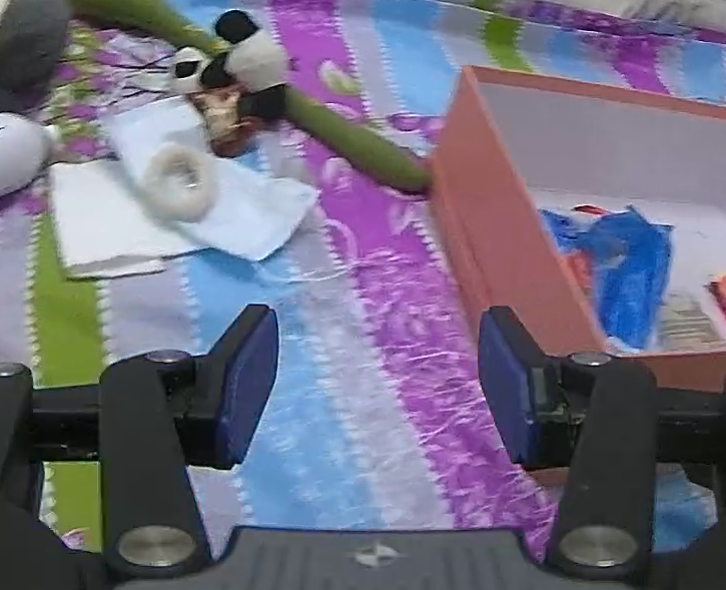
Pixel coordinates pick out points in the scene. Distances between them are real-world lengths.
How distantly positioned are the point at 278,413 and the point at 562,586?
0.398m

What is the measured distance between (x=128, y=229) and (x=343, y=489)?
23.9cm

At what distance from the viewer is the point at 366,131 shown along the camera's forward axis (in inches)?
25.39

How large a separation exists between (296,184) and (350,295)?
0.331 feet

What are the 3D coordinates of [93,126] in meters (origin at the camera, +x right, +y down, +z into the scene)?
(-0.227, -0.134, 0.591)

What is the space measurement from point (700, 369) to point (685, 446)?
0.329 metres

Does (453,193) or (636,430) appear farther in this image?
(453,193)

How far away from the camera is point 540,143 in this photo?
25.40 inches

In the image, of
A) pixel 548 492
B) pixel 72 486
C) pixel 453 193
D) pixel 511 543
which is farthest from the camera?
pixel 453 193

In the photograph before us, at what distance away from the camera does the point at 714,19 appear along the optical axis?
107.5cm

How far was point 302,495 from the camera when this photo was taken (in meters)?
0.413

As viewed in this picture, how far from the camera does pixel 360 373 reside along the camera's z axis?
19.24 inches

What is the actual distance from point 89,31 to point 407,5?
0.364 m

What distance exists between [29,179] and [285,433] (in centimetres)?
27.9

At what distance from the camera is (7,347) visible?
1.373ft

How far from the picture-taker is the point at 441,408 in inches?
18.60

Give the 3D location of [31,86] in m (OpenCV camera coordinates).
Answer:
(-0.284, -0.167, 0.578)

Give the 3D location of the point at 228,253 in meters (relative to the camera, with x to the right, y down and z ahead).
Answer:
(-0.095, -0.028, 0.530)

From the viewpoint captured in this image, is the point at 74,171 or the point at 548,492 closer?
the point at 548,492

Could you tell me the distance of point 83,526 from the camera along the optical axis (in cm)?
36.2

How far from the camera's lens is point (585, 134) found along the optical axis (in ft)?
2.118

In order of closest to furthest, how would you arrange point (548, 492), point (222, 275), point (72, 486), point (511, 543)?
point (511, 543)
point (72, 486)
point (548, 492)
point (222, 275)
